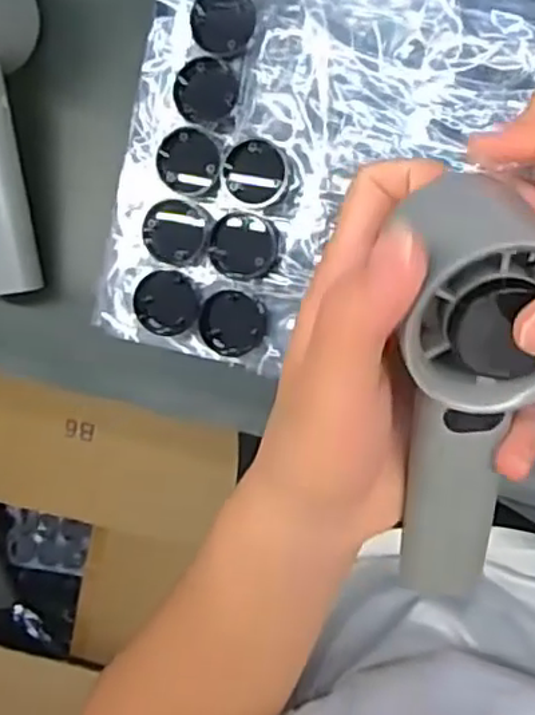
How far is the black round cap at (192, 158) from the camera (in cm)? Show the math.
Edge pixels: (191, 127), (191, 196)
Physical size ≈ 3.2 cm
Size in the image = 196 - 127 = 69 px
Focal length ≈ 780 px
Depth = focal length × physical size / size in the image = 780 × 3.2 / 69 = 36.2 cm
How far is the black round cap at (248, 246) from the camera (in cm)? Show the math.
Edge pixels: (209, 246), (279, 246)
Physical size ≈ 3.2 cm
Size in the image = 279 - 209 = 70 px
Depth = focal length × physical size / size in the image = 780 × 3.2 / 70 = 35.7 cm
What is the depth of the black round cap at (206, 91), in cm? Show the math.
Edge pixels: (206, 57), (206, 125)
Physical size ≈ 3.1 cm
Size in the image = 125 - 57 = 68 px
Depth = focal length × physical size / size in the image = 780 × 3.1 / 68 = 35.6 cm
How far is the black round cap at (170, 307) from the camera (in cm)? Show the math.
Edge pixels: (133, 303), (199, 303)
Physical size ≈ 3.1 cm
Size in the image = 199 - 133 = 66 px
Depth = focal length × physical size / size in the image = 780 × 3.1 / 66 = 36.6 cm
